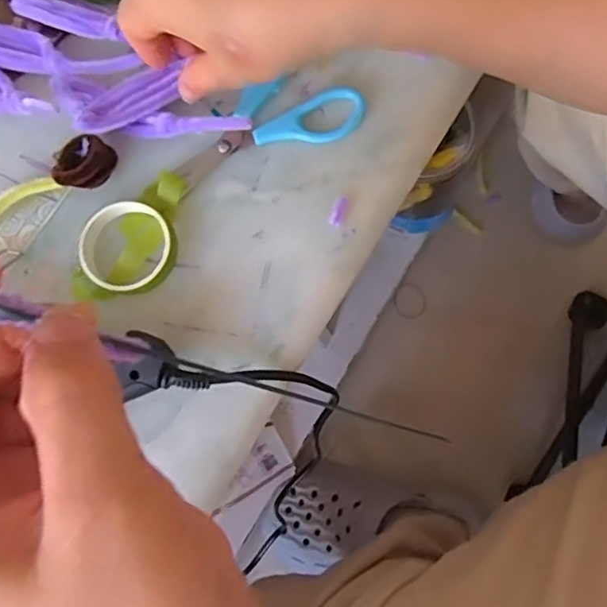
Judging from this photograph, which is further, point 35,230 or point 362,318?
point 362,318

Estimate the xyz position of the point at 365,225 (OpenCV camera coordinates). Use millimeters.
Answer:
(36, -44, 331)

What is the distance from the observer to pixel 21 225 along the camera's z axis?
35.3cm

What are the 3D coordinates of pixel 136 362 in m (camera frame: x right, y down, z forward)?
(-0.080, 0.028, 0.303)

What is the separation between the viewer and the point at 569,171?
19.41 inches

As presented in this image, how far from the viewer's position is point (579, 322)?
0.716 metres

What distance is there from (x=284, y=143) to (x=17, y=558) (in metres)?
0.248

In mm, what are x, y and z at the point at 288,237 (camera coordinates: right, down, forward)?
(-7, -37, 333)

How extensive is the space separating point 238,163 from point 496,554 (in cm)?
29.8

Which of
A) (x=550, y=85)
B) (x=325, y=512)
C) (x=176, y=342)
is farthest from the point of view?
(x=325, y=512)

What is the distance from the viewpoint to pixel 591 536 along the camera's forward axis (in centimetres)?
37.6

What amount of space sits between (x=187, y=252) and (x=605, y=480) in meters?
0.333

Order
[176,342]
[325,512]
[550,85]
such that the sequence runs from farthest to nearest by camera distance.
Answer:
1. [325,512]
2. [176,342]
3. [550,85]

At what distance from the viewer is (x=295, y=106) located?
13.34 inches

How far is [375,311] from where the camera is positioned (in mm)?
660

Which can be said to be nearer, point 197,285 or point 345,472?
point 197,285

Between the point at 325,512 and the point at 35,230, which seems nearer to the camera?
the point at 35,230

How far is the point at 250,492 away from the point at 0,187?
16.29 inches

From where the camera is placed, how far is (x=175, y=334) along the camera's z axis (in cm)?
32.9

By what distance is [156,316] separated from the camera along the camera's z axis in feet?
1.092

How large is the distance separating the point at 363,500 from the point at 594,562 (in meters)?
0.320

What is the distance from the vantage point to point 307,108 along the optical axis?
13.30 inches

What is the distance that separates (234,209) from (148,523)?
0.714ft
